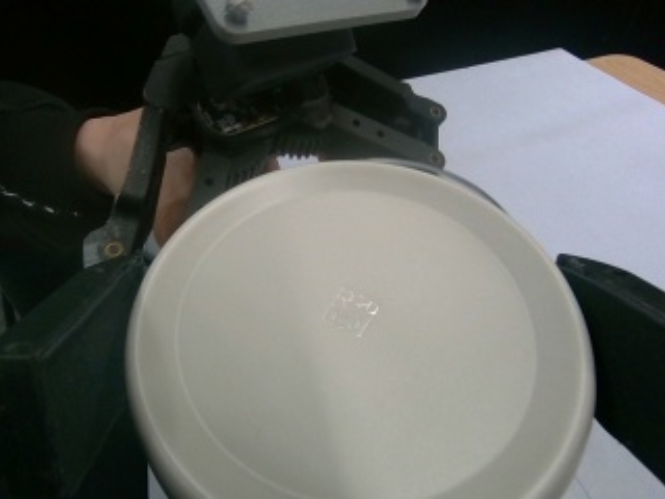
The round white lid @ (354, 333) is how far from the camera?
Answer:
Approx. 7.7 cm
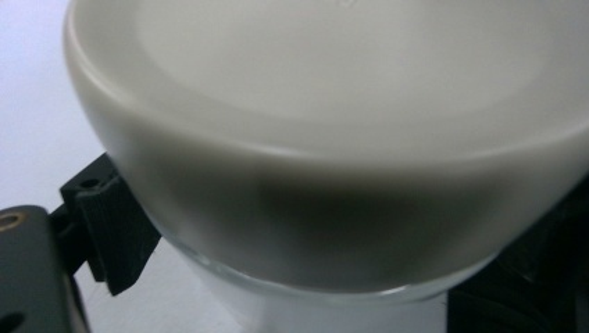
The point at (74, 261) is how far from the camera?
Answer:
Approx. 7.1 cm
